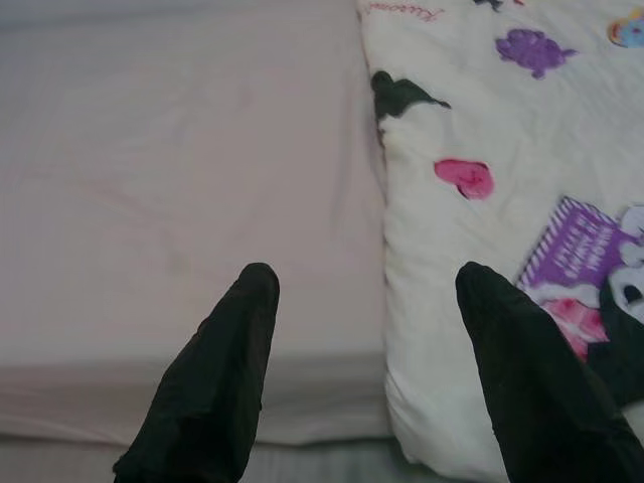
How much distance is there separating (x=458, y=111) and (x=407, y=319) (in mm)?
311

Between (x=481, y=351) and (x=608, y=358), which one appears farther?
(x=608, y=358)

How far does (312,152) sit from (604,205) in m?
0.378

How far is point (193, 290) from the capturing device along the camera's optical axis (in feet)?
1.638

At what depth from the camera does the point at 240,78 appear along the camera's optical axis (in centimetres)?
77.6

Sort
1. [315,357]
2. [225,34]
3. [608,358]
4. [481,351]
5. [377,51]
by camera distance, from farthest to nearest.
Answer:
1. [225,34]
2. [377,51]
3. [315,357]
4. [608,358]
5. [481,351]

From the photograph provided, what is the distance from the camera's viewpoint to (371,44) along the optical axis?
0.697 m

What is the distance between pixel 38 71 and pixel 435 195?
2.931ft

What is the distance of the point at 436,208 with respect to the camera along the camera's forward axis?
448mm

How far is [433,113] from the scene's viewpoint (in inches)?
21.61

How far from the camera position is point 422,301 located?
40.0cm

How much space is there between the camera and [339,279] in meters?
0.479

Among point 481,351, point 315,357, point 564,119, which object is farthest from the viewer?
point 564,119

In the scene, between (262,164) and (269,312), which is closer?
(269,312)

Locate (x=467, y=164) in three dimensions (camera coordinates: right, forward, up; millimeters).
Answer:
(169, 486, 90)

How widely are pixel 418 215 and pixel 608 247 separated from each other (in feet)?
0.617

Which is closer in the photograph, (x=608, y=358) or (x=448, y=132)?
(x=608, y=358)

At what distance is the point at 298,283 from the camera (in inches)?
19.11

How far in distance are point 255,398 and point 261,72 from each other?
788mm

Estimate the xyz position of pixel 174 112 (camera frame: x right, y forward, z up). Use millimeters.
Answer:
(-281, 755, 237)

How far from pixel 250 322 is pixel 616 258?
0.437 metres

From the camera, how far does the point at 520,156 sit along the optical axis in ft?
1.613

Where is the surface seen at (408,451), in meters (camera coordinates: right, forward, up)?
(0.080, 0.397, -0.206)
